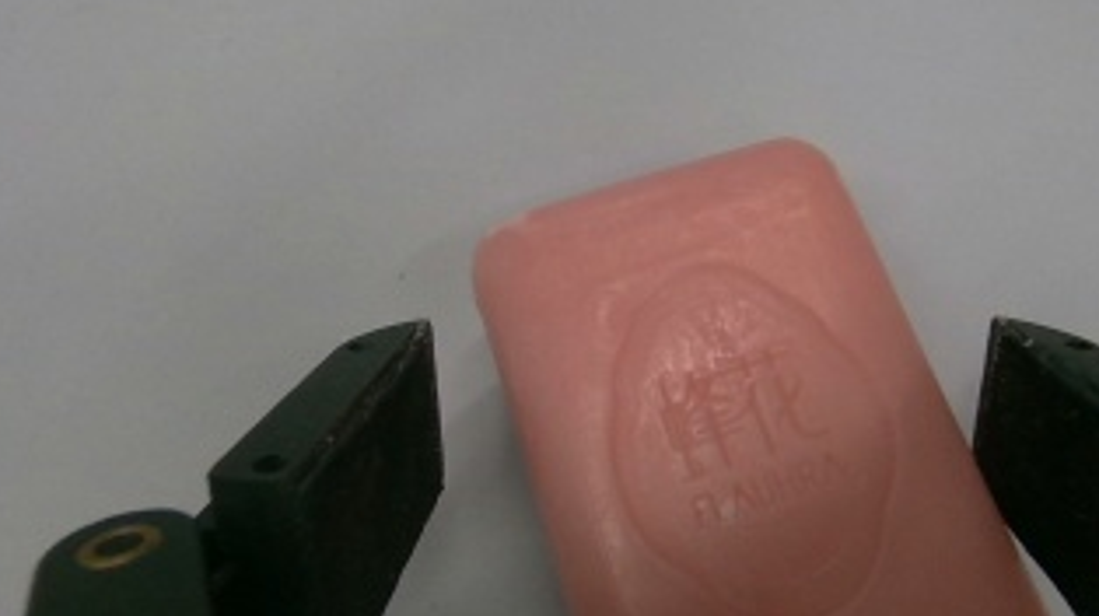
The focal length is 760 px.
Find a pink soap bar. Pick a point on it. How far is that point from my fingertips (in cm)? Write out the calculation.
Where the fingertips would meet: at (695, 372), depth ≈ 11.4 cm
Pink soap bar: at (803, 600), depth ≈ 8.3 cm
Forward = object depth − fingertip depth = 8.3 − 11.4 = -3.1 cm
Right of the fingertips ≈ 0.9 cm
Down from the fingertips ≈ 2.3 cm
Straight-line distance = √(forward² + right² + down²) = √((-3.1)² + 0.9² + 2.3²) = 4.0 cm
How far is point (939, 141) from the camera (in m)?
0.13
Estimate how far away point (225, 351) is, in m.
0.12
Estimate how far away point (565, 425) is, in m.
0.09
